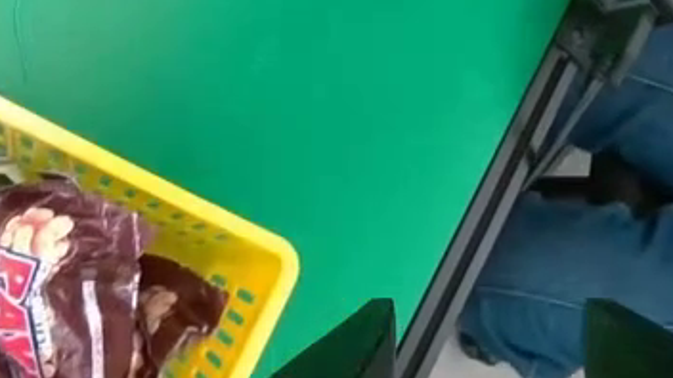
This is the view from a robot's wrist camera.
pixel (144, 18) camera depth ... 22.5 centimeters
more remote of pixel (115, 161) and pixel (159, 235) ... pixel (159, 235)
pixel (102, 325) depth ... 15.8 centimeters
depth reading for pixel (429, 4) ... 26.7 centimeters
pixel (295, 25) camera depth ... 24.5 centimeters
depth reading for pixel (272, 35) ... 24.2 centimeters
